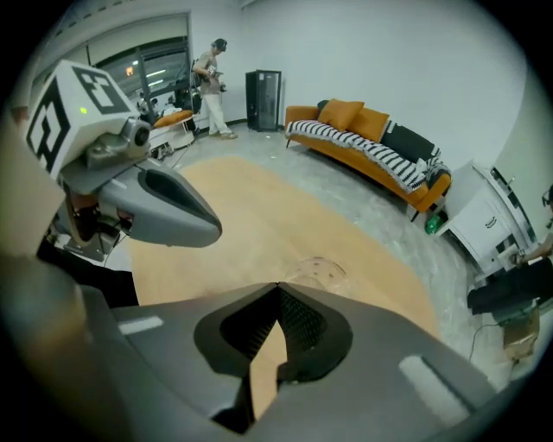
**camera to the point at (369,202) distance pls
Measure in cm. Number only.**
97.3

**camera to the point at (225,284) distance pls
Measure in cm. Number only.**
19.8

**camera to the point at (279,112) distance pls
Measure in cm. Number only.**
195.5

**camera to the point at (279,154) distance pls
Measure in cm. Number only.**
145.0

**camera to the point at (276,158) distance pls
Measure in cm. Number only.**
138.7

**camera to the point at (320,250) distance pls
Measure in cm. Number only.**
24.3

